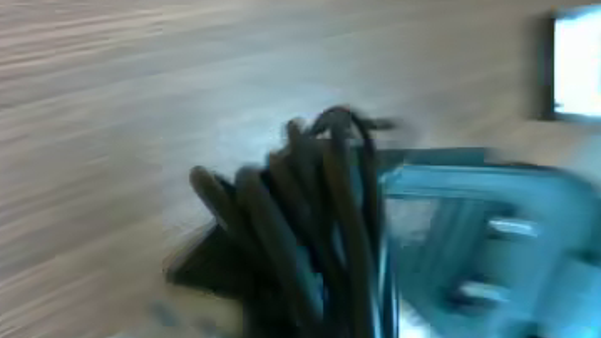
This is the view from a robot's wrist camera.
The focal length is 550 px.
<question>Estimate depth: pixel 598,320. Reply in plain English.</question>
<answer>I'd estimate 15.2 cm.</answer>
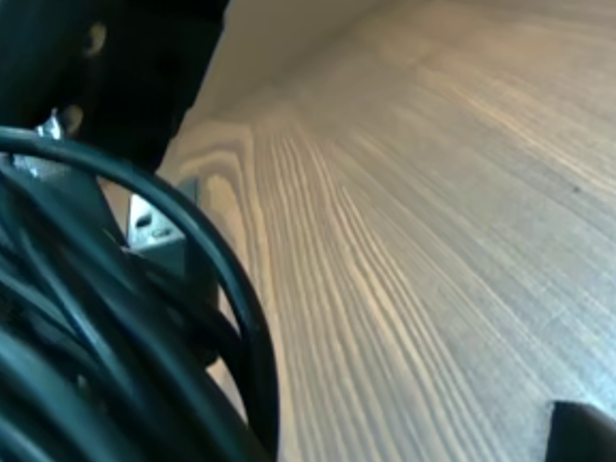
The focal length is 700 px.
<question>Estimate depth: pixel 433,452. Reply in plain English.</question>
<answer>I'd estimate 32.6 cm.</answer>
